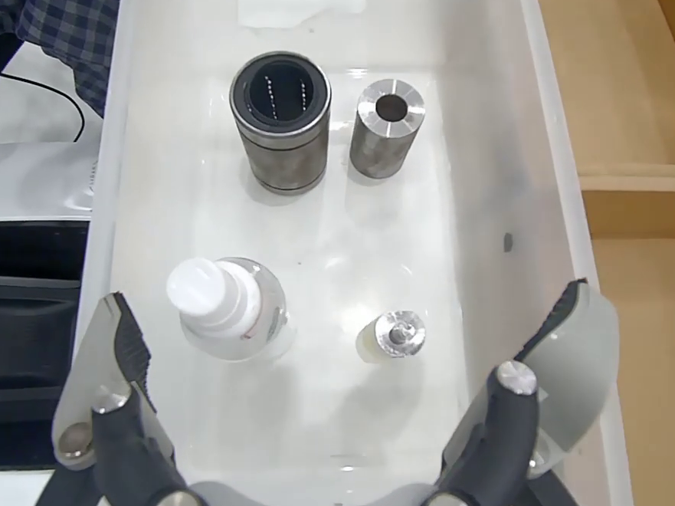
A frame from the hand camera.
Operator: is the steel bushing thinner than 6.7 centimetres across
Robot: yes
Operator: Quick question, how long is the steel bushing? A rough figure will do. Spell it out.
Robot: six centimetres
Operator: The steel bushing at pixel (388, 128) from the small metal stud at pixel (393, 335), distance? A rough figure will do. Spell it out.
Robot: eleven centimetres
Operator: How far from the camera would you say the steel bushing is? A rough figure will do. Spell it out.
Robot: twenty centimetres
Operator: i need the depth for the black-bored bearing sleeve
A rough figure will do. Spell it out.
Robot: eighteen centimetres
